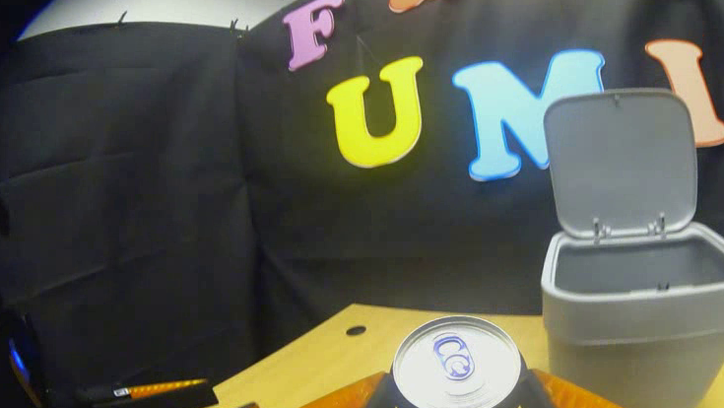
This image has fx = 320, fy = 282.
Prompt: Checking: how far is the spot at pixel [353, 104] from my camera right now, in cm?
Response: Looks like 82.2 cm.

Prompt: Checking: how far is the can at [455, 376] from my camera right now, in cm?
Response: Looks like 10.8 cm.

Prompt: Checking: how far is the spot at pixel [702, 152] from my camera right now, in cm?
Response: Looks like 35.0 cm.

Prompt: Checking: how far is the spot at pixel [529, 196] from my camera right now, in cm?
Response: Looks like 59.6 cm.

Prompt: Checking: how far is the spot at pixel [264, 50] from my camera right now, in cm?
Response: Looks like 97.1 cm.

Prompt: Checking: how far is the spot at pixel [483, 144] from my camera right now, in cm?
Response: Looks like 64.7 cm.

